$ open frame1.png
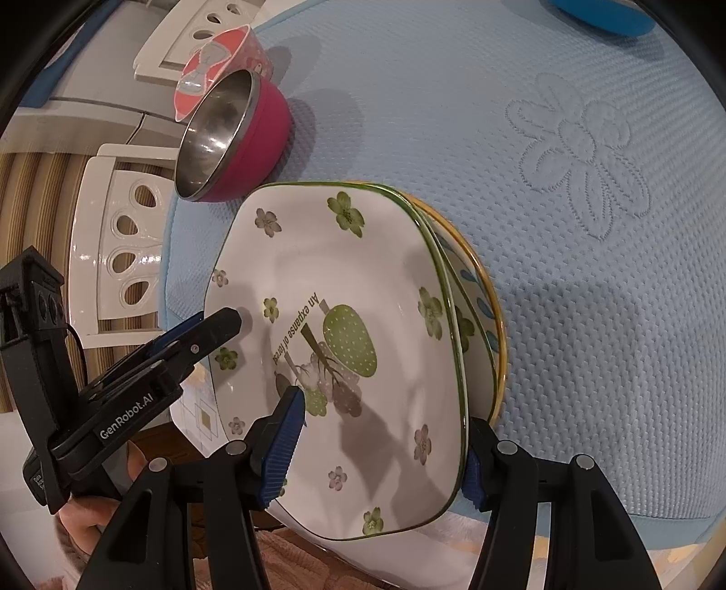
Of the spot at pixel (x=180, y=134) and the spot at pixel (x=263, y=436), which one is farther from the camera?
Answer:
spot at pixel (x=180, y=134)
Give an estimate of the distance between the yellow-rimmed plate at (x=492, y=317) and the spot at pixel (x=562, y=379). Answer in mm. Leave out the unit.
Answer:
37
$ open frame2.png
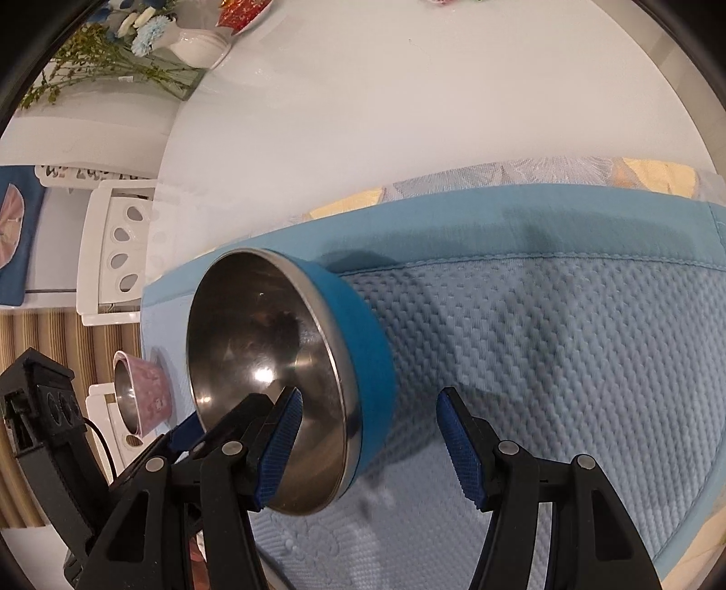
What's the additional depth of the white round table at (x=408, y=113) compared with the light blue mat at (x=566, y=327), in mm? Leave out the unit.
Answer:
29
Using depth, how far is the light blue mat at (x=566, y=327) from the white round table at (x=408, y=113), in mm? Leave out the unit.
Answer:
118
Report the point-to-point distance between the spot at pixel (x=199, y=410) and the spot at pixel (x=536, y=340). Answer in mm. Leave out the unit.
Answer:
156
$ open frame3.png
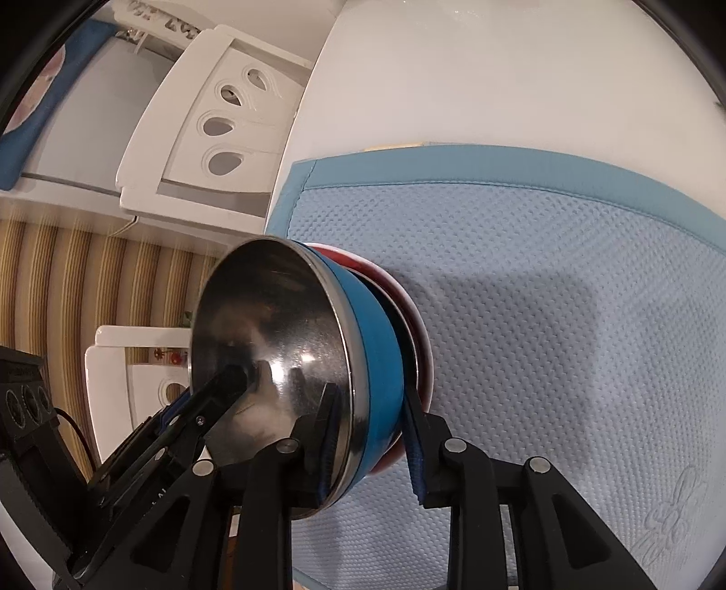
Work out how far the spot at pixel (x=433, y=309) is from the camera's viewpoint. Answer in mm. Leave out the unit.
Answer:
163
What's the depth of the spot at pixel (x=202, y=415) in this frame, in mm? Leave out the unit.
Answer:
134
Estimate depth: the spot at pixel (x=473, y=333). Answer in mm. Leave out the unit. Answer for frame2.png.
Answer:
102
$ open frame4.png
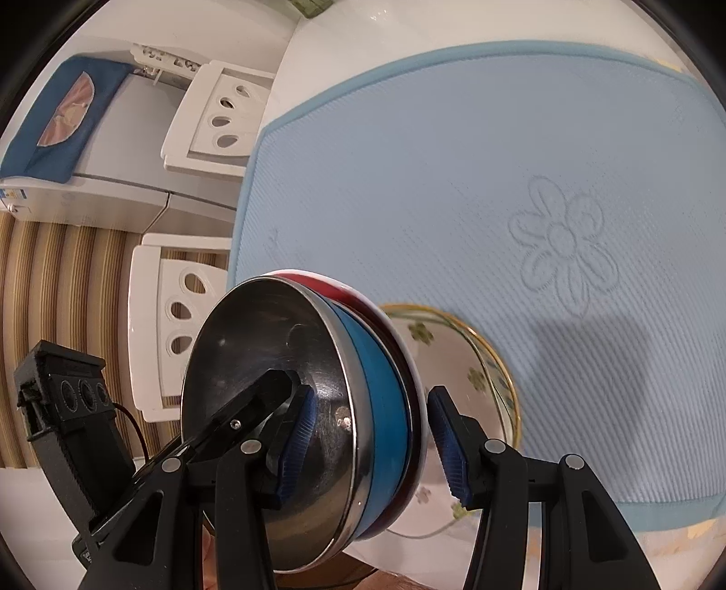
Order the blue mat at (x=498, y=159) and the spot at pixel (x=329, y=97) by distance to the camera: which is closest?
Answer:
blue mat at (x=498, y=159)
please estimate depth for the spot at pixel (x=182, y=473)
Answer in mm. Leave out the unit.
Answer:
61
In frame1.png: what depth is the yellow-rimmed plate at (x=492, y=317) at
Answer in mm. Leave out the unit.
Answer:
99
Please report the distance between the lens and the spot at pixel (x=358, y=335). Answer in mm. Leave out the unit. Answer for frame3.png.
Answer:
95
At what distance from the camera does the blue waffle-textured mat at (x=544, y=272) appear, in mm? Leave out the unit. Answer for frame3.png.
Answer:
131
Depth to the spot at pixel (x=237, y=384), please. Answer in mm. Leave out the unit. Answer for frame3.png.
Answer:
156
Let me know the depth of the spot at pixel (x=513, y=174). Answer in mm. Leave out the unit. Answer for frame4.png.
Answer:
161
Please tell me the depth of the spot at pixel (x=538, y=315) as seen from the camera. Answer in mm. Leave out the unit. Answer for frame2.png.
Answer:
88
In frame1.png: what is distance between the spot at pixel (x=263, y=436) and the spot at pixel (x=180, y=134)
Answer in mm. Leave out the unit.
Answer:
965
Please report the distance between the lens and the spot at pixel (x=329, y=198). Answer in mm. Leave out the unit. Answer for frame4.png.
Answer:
263
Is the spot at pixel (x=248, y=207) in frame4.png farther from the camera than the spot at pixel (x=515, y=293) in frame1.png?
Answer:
Yes.
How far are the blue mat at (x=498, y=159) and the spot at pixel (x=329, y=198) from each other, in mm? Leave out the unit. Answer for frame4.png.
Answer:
163
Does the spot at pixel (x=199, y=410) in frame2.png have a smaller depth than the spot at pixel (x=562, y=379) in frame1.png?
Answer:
No.
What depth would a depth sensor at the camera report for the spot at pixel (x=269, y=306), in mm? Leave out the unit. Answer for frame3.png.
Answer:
153
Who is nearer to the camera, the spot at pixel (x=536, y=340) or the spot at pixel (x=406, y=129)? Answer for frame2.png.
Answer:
spot at pixel (x=536, y=340)
